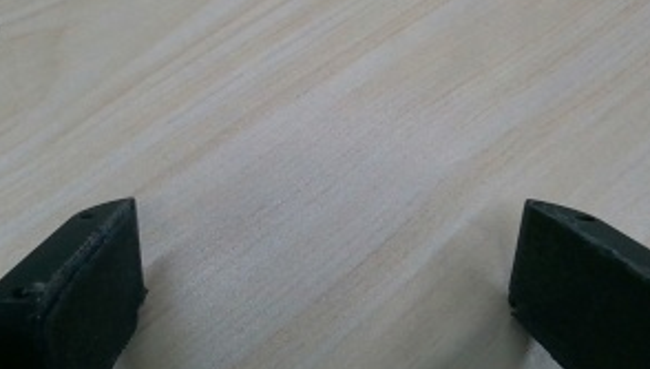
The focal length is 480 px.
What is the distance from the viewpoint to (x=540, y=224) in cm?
8.7

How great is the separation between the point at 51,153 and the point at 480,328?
11.4cm

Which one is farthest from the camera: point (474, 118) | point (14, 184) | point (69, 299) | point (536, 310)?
point (474, 118)

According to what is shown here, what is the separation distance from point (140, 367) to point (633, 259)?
92 mm

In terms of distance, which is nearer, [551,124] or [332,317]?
[332,317]

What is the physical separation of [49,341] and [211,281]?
0.050 metres

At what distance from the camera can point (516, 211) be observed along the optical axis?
0.124 m

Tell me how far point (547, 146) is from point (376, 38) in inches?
2.25

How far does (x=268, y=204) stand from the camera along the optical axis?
0.390ft

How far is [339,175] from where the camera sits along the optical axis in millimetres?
124

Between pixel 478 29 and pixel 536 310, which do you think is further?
pixel 478 29

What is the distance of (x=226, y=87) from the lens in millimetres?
135

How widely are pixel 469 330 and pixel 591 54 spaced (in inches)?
3.73

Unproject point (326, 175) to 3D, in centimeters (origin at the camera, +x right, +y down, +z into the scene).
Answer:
(0.0, -0.2, 12.4)

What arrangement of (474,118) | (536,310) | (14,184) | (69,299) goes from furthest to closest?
(474,118), (14,184), (536,310), (69,299)

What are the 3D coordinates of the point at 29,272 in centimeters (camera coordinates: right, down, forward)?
(-4.2, 1.2, 6.4)

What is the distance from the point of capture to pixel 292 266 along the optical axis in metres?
0.112

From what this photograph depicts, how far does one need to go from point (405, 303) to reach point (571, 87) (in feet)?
0.270

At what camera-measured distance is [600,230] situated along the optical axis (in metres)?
0.081

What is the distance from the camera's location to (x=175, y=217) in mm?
115

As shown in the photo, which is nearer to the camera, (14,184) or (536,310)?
(536,310)

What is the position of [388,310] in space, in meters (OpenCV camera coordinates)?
(0.014, 0.029, 0.109)

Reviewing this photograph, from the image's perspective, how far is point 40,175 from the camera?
11.7 centimetres
